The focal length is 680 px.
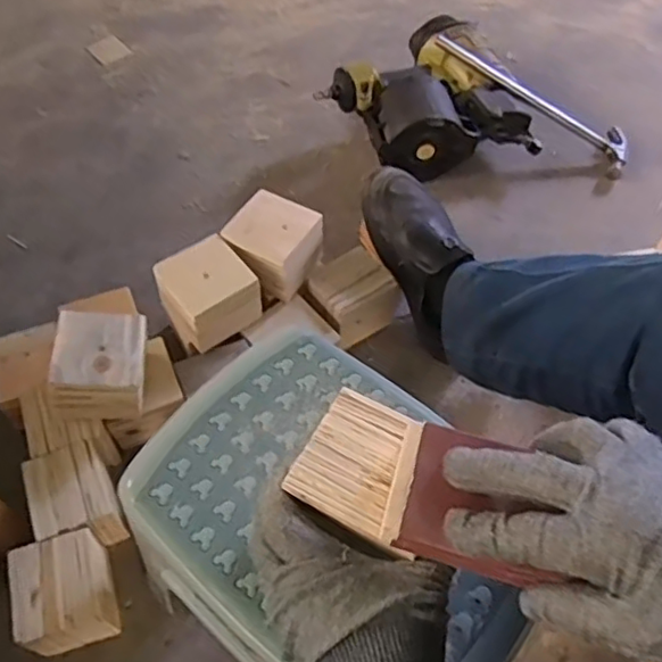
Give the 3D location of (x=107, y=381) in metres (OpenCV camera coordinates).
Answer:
(-0.241, 0.055, 0.737)

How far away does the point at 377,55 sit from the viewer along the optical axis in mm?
1325

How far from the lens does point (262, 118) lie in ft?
3.99

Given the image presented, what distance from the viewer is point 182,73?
130.4 centimetres

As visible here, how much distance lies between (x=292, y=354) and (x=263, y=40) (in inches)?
38.58

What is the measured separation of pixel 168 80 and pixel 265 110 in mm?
209

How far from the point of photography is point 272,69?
1305mm

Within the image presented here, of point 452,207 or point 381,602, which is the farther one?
point 452,207

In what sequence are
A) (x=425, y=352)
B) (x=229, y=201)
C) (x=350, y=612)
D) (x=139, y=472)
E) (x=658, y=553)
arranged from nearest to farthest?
(x=658, y=553) < (x=350, y=612) < (x=139, y=472) < (x=425, y=352) < (x=229, y=201)

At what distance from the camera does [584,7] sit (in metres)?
1.40

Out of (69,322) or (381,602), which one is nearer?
(381,602)

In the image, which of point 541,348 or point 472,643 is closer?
point 472,643

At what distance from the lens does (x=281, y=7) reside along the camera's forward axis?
4.636 feet

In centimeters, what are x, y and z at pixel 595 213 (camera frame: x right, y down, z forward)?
(43.2, -19.2, 111.4)

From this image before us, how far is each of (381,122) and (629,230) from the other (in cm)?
43.3

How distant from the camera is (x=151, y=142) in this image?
46.88 inches

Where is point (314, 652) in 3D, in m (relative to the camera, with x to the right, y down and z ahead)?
(-0.009, 0.183, 0.388)

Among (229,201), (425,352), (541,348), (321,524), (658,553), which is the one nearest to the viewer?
(658,553)

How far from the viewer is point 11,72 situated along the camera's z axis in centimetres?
129.3

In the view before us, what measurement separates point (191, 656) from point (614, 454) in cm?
55.8

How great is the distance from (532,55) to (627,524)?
1214 mm

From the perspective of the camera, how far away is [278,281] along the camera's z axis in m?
0.85

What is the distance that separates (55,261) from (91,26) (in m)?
0.63
